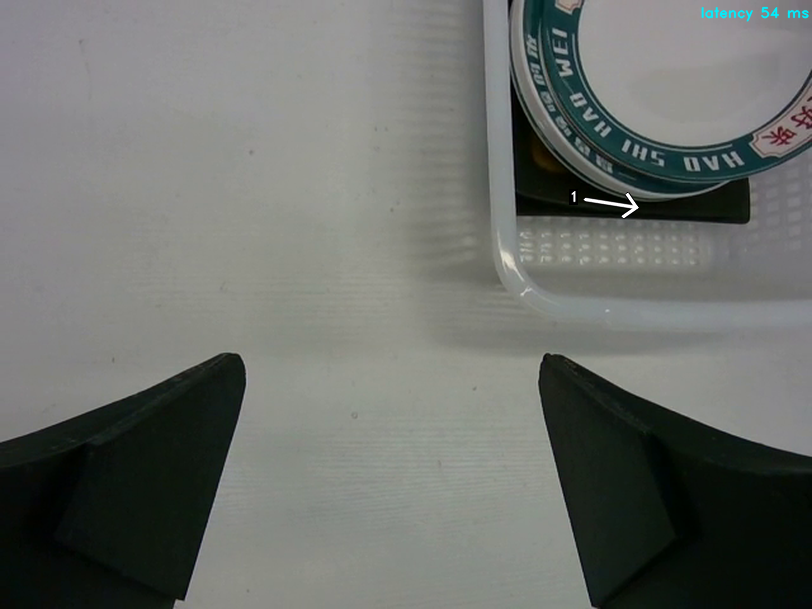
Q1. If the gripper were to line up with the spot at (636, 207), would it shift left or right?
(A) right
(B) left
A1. A

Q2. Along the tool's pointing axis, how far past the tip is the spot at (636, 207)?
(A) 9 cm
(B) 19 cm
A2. B

